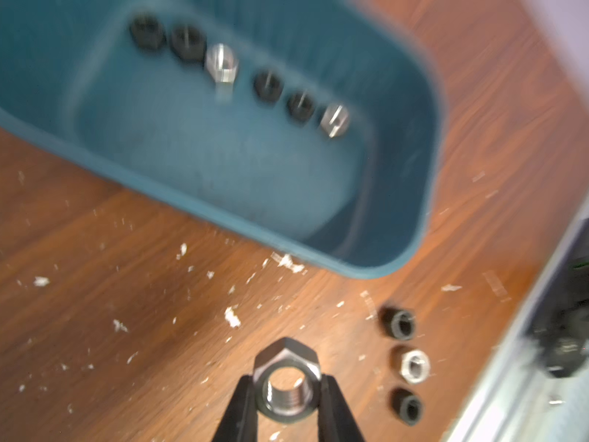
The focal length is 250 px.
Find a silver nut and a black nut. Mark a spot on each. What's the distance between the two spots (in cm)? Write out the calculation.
Silver nut: pixel (222, 62), depth ≈ 19.4 cm
Black nut: pixel (187, 40), depth ≈ 18.7 cm
Difference in the image plane ≈ 2.7 cm
Depth difference = 19.4 - 18.7 = 0.7 cm
Straight-line distance = sqrt(difference in the image plane^2 + depth difference^2) = sqrt(2.7^2 + 0.7^2) = 2.8 cm
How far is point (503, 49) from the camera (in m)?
0.353
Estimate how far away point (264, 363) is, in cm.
8.5
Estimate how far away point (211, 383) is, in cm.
16.8
